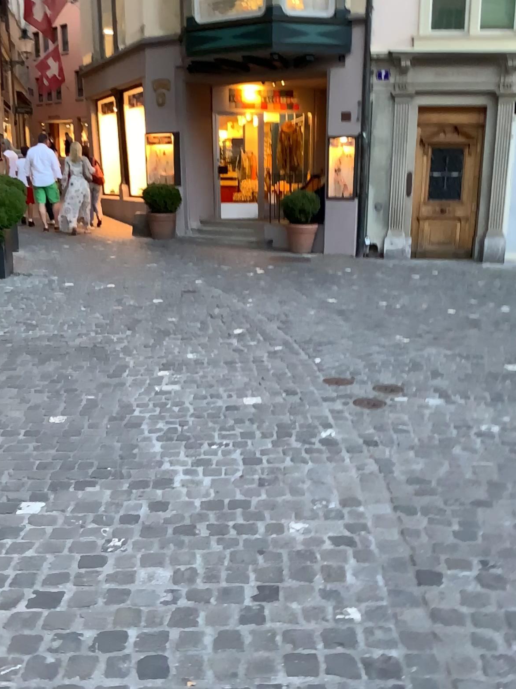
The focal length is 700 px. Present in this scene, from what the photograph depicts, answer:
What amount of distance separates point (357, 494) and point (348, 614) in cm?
85

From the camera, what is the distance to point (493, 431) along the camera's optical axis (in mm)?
3559

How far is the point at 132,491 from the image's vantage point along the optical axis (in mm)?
2935

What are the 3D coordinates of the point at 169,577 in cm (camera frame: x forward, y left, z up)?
(229, 29, -76)

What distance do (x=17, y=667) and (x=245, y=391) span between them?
2.52 meters

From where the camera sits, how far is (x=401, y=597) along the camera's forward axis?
2.20m

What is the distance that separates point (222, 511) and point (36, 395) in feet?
6.04

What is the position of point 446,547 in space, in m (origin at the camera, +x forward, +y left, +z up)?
(2.50, -0.68, -0.73)

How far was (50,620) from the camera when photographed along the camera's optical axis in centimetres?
207

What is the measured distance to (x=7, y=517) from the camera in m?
2.69

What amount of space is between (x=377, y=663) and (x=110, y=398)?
2.59 meters

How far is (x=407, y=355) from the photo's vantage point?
4.76m

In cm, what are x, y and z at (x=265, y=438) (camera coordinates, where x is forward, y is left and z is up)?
(353, -4, -47)

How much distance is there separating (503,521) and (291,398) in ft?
5.51

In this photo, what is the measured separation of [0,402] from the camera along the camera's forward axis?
158 inches

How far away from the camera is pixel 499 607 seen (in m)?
2.16

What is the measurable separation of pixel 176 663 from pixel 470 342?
3598 millimetres

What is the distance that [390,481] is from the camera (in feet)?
10.00
